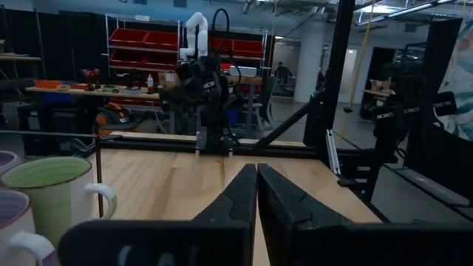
What's the spacing between the jaw tips and the green mug near (68,199) (mm)? Roughly is fine. Return JSON.

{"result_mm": 263}

How far forward must the end effector still travel before its fingertips draw level with the white mug near (26,248) (mm)? Roughly is fine. Return JSON.

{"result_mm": 58}

What left-right and up-down translation of the end effector aligns it with the white mug near (26,248), leaving depth alone (mm)? Roughly is fine. Return JSON. Positive means right and down.

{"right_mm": -188, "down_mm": 102}

